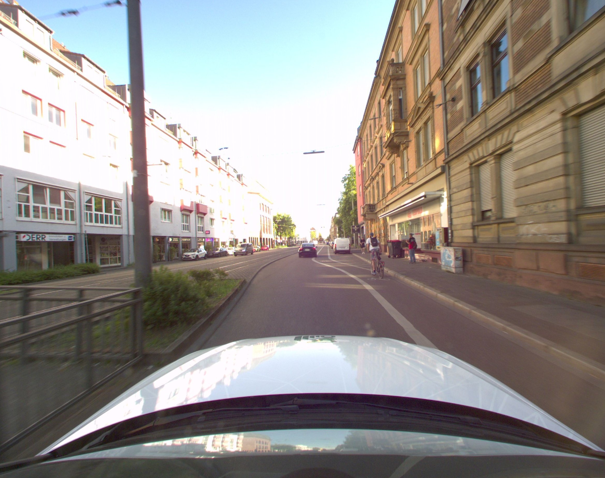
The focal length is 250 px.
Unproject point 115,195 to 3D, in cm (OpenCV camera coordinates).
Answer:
(-1720, -392, 2397)

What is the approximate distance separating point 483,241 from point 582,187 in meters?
3.61

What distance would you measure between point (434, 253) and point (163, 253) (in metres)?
34.2

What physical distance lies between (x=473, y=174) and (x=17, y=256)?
25.5 m

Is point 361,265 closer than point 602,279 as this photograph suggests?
No

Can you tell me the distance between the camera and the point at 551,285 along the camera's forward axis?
5844 mm

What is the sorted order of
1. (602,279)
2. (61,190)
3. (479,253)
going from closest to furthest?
(602,279) → (479,253) → (61,190)

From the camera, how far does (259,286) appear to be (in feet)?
30.4

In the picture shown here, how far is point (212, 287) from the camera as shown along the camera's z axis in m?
7.07

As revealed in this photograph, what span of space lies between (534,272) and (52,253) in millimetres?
30577

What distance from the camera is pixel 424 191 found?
44.9 ft

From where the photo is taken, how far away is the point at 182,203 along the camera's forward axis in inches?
1344

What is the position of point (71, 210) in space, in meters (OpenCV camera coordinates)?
(-17.79, -2.19, 20.23)

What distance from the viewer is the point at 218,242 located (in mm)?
50015

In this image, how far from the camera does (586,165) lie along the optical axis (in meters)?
5.35

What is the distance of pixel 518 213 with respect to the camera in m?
6.98

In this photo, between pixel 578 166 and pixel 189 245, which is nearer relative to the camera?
pixel 578 166

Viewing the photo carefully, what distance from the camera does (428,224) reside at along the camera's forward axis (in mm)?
15683

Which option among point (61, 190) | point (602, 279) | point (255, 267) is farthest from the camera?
point (61, 190)

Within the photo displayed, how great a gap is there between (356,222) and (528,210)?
39.6 m

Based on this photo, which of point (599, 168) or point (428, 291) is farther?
point (428, 291)

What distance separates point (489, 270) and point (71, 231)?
86.8ft

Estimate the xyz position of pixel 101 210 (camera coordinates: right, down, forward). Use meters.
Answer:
(-19.48, -2.73, 25.30)
